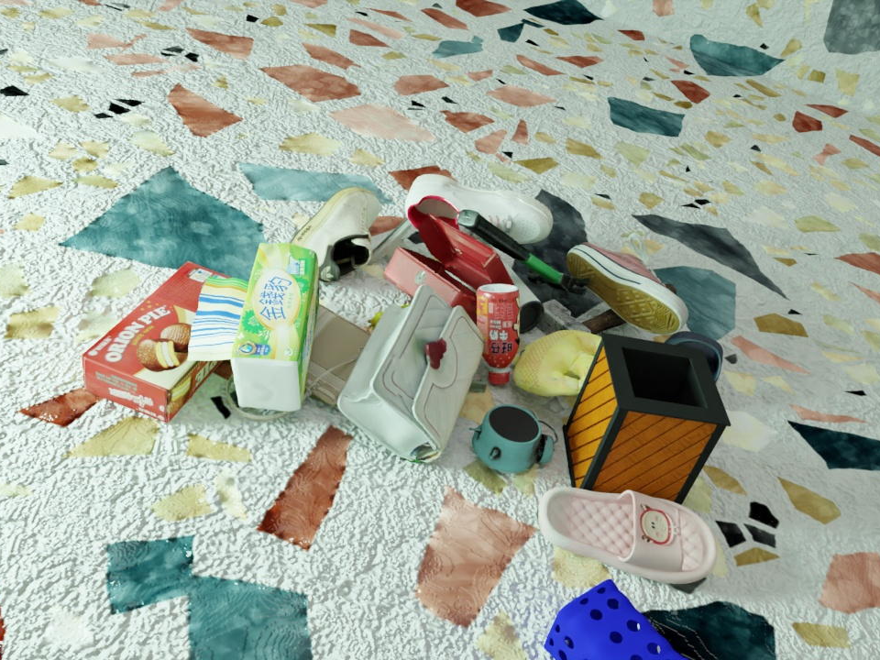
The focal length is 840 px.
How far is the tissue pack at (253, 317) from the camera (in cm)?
104.4
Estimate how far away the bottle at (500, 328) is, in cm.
118.4
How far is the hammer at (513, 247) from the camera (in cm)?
127.9
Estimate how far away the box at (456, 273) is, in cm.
125.8
